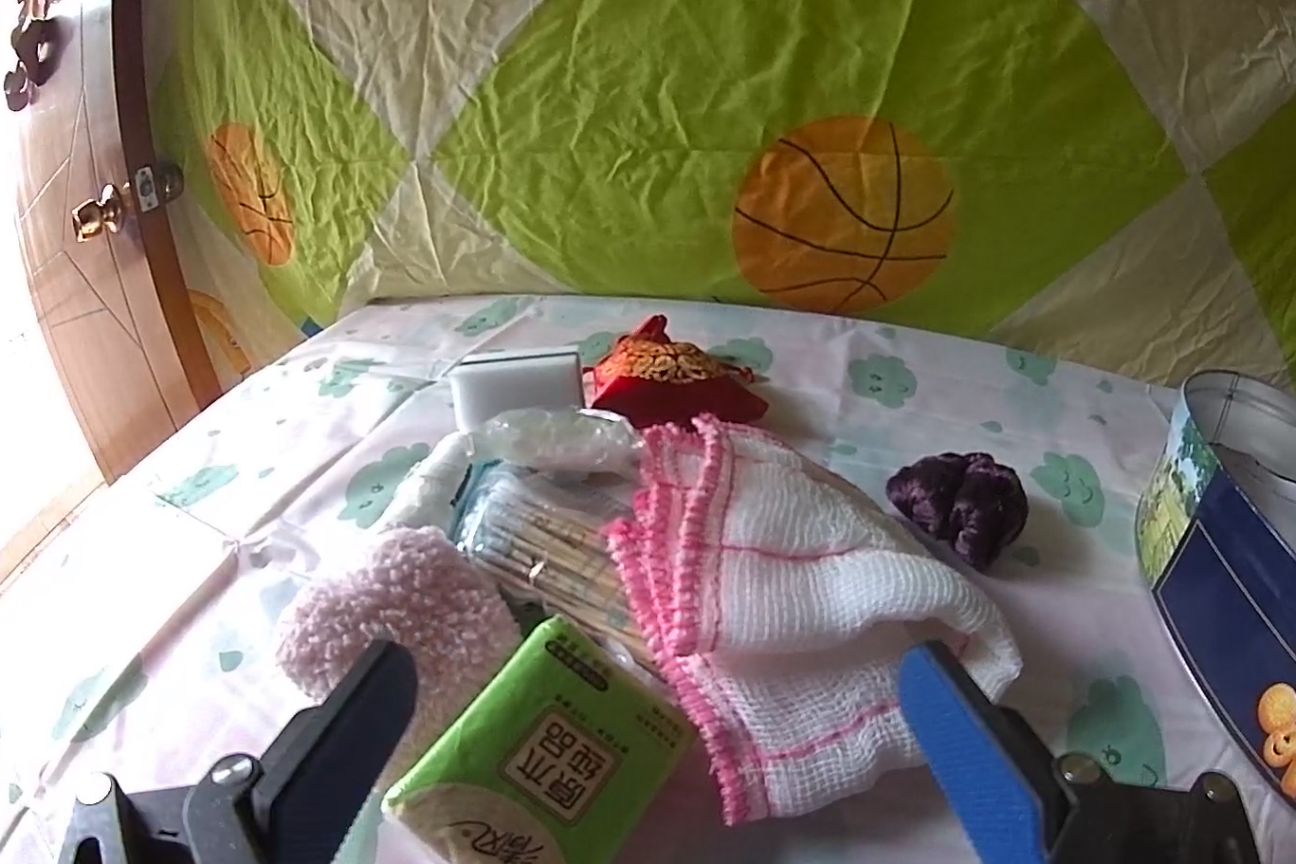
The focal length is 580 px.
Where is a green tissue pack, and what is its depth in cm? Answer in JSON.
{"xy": [538, 784], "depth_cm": 11.8}
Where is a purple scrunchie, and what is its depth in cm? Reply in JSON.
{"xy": [969, 502], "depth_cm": 19.4}
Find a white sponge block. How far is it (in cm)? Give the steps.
Pixel: (501, 382)
Edge pixels: (453, 397), (580, 369)
Size in pixels = √((580 − 453)² + (397 − 369)²) = 130 px
Actual size ≈ 5.6 cm
Depth = focal length × actual size / size in pixels = 580 × 5.6 / 130 = 25.0 cm
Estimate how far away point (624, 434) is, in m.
0.204
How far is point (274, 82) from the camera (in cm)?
35.2
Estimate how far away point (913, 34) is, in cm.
23.6
